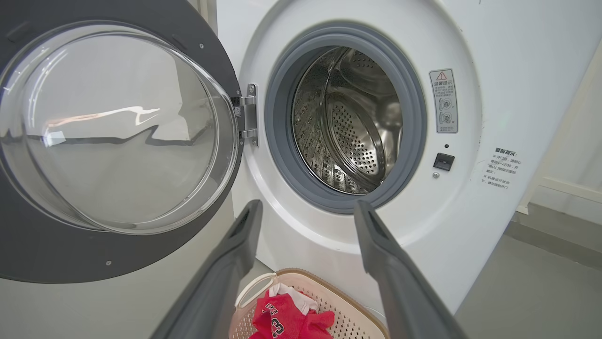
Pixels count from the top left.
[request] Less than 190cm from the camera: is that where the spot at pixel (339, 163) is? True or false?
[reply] true
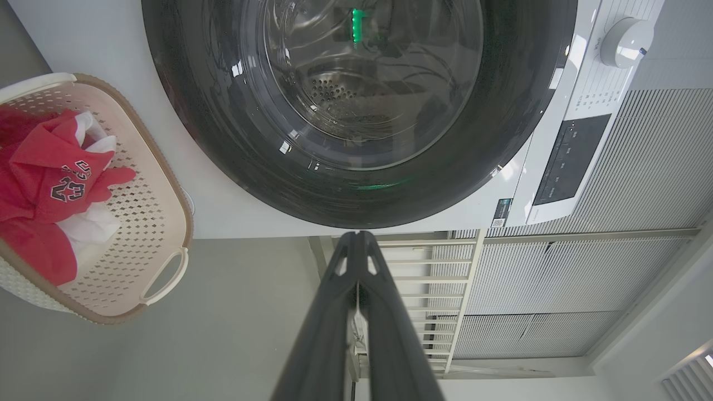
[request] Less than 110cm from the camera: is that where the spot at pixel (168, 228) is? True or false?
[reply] true
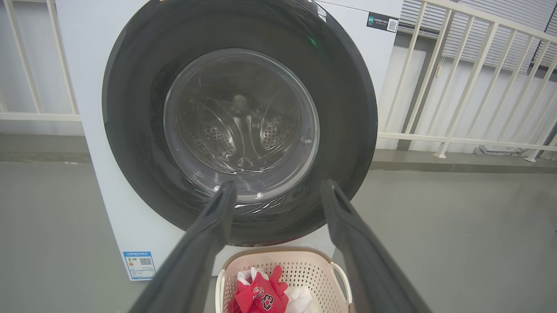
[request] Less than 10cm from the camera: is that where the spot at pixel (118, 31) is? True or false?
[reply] false
